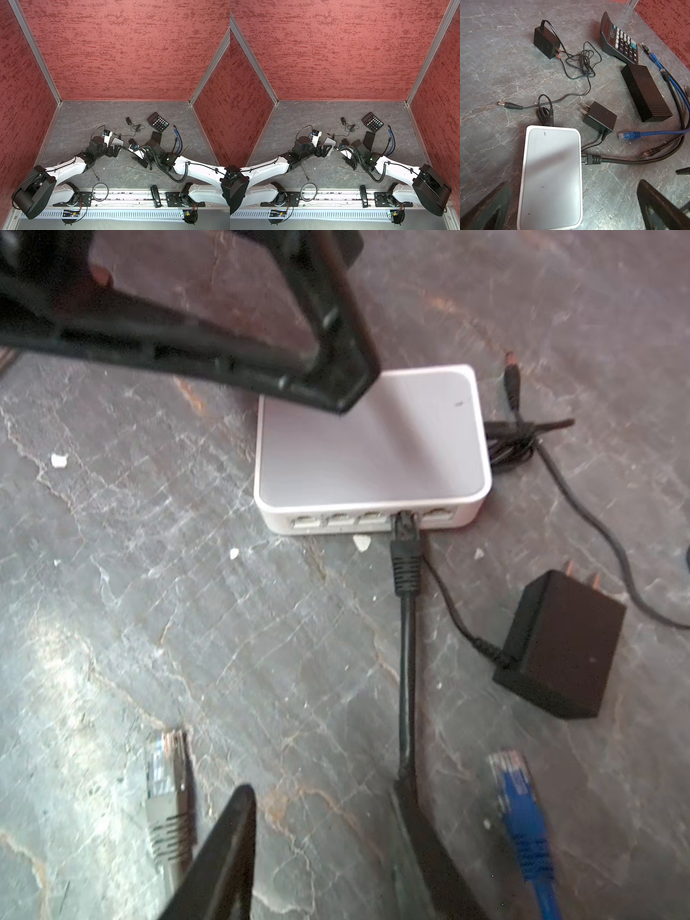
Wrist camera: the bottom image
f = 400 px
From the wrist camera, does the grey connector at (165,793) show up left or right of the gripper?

Left

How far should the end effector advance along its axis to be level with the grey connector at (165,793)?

4.1 cm

